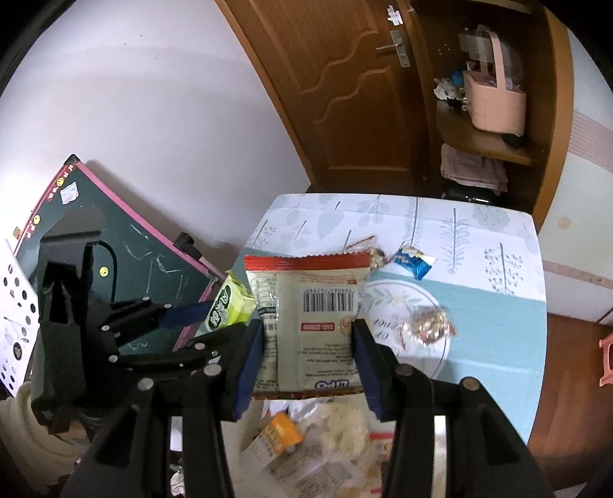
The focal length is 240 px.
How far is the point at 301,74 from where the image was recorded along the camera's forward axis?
96.1 centimetres

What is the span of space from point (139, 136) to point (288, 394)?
101.7 cm

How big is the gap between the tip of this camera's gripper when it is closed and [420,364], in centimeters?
25.0

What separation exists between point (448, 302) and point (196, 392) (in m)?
0.366

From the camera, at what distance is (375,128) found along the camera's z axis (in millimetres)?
1092

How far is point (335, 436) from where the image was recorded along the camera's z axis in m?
0.228

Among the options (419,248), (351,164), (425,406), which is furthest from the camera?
(351,164)

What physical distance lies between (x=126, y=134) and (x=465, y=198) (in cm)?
133.6

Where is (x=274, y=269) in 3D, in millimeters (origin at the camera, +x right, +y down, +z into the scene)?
(-18, 3, 128)

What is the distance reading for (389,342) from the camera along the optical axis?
1.062 feet

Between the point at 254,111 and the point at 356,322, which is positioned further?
the point at 254,111

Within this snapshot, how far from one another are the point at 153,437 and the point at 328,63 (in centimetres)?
133.3

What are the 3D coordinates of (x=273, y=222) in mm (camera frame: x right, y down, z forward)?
(-85, -104, 589)

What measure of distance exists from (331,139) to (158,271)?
3.915ft

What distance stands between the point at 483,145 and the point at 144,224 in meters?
1.001

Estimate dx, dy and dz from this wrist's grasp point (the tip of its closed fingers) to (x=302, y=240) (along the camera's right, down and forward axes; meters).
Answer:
(-0.010, -0.087, 0.384)

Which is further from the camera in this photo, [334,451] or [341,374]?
[334,451]

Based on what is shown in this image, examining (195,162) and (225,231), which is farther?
(225,231)

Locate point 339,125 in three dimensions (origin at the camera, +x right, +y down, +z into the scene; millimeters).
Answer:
(185, -793, 1171)

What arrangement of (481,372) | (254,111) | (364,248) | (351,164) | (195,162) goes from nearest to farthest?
(481,372), (364,248), (195,162), (254,111), (351,164)

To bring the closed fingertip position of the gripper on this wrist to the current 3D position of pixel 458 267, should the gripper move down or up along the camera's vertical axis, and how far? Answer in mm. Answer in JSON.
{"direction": "up", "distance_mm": 29}

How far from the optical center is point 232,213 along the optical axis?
1.160 meters

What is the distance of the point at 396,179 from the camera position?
4.341 feet

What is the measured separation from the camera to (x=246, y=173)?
117.1cm

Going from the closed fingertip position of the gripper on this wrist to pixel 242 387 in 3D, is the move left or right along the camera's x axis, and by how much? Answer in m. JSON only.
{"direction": "left", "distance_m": 0.025}

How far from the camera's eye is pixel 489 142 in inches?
16.77

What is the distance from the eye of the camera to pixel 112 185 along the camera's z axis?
61.7 cm
